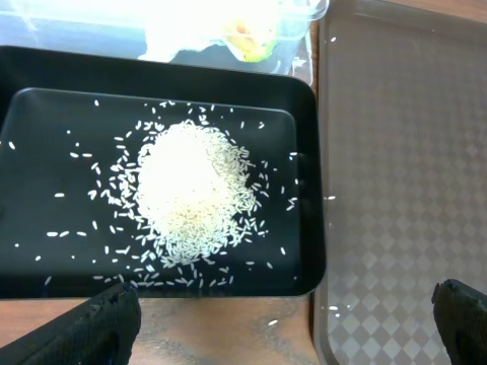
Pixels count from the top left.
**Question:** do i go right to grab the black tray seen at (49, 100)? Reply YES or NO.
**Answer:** NO

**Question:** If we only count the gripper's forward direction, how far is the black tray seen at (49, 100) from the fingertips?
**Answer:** 21.5 cm

